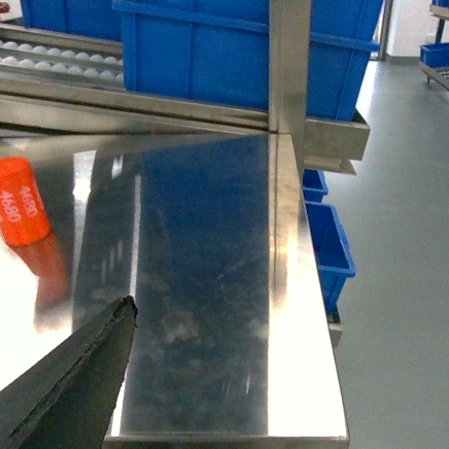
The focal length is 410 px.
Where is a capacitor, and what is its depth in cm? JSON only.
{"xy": [15, 201], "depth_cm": 41.1}
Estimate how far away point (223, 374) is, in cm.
29.5
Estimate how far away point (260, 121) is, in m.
0.781
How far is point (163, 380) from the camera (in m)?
0.291
